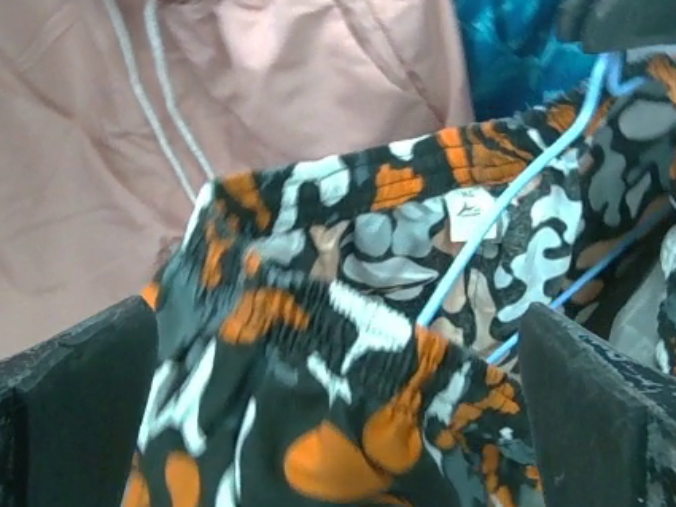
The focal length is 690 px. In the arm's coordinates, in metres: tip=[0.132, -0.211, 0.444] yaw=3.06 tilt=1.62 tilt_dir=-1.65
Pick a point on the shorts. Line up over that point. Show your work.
Shorts: pixel (330, 399)
Where the gripper would land: (337, 450)
Offset right in the picture ≈ -0.002 m
Offset up in the picture ≈ 0.012 m
Picture right, in the arm's axes = (cos(yaw), sin(yaw)) = (cos(3.06), sin(3.06)) = (-0.997, 0.082)
Picture up, in the arm's axes = (-sin(yaw), cos(yaw)) = (-0.082, -0.997)
Move = offset right × picture right + offset up × picture up = -0.002 × (-0.997, 0.082) + 0.012 × (-0.082, -0.997) = (0.001, -0.012) m
New position = tip + move = (0.132, -0.211) + (0.001, -0.012) = (0.133, -0.223) m
Distance to move = √(0.001² + (-0.012)²) = 0.012 m
Lined up before moving (within 0.02 m)? 0.012 < 0.02, so yes
